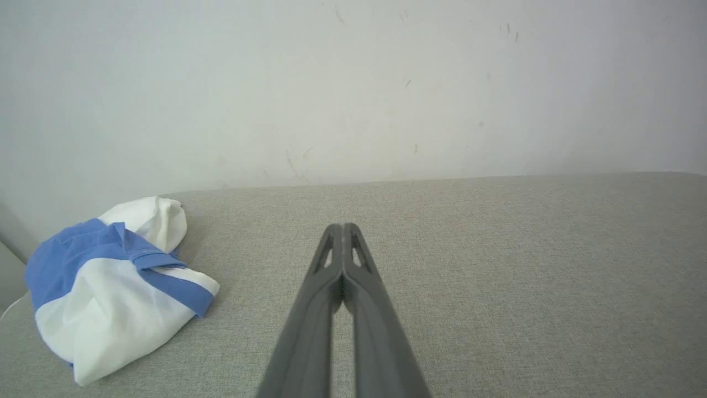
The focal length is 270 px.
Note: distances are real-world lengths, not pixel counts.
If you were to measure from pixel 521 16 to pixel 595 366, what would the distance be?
50.1 cm

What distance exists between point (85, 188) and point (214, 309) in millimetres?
602

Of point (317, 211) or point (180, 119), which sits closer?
point (317, 211)

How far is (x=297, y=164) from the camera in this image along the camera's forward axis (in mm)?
582

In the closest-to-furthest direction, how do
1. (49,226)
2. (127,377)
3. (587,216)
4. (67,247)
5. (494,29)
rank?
1. (127,377)
2. (67,247)
3. (587,216)
4. (494,29)
5. (49,226)

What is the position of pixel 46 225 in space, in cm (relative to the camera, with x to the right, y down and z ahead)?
(-76.9, 8.6, 65.5)

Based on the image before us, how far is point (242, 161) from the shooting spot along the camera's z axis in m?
0.574

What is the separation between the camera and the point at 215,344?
0.217 metres

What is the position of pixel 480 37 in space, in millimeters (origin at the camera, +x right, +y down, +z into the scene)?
(221, -263, 457)

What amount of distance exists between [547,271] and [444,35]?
39.3cm

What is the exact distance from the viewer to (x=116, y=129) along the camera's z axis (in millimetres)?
522

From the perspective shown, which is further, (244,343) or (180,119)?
(180,119)

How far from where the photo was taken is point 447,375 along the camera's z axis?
0.191 metres

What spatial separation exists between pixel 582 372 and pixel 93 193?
2.860 ft

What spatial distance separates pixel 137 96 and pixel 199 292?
0.454m

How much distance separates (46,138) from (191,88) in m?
0.342

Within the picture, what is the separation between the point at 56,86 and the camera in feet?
1.540

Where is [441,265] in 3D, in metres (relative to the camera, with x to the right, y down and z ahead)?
(0.090, 0.074, 0.272)

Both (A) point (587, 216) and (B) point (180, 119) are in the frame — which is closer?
(A) point (587, 216)

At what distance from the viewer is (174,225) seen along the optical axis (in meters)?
0.296

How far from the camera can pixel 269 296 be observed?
0.822 ft

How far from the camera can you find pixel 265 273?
0.275 m

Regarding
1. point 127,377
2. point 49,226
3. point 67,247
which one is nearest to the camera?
point 127,377
